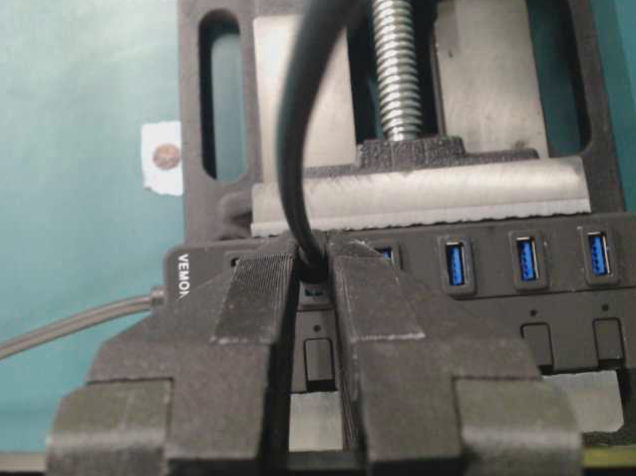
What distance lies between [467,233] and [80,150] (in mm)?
159

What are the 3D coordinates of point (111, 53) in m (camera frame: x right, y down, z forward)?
(-0.085, -0.076, 0.269)

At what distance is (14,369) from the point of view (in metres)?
0.246

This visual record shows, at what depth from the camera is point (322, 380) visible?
0.613 feet

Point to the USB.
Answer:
(311, 270)

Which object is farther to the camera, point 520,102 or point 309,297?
point 520,102

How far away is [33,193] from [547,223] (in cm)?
19.3

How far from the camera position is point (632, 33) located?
264mm

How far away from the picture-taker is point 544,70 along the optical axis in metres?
0.263

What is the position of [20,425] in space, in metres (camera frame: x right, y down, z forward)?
(-0.111, 0.070, 0.241)

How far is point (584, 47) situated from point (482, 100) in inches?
2.27

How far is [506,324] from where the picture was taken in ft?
0.613

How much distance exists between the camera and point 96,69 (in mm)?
268

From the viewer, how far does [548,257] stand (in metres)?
0.190

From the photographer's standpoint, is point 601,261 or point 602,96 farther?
point 602,96

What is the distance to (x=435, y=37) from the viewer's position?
0.765ft

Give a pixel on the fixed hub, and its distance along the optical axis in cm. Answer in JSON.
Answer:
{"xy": [561, 298], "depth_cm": 18.8}

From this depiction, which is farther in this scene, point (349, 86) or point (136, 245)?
point (136, 245)

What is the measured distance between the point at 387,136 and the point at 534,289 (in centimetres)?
6.8
